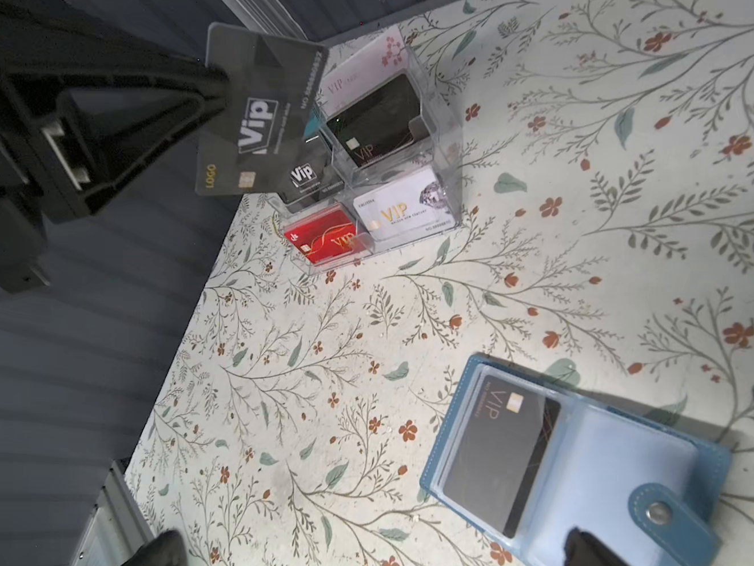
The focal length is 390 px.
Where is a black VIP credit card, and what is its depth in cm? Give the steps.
Pixel: (509, 426)
Endpoints: (476, 515), (524, 388)
Span in the image = sqrt((524 - 476)^2 + (515 - 388)^2) = 136 px
True span: about 8.6 cm
Distance from the camera = focal length * true span / span in the image = 390 * 8.6 / 136 = 24.7 cm
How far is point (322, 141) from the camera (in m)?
0.36
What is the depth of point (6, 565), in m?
0.58
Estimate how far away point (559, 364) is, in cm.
26.4
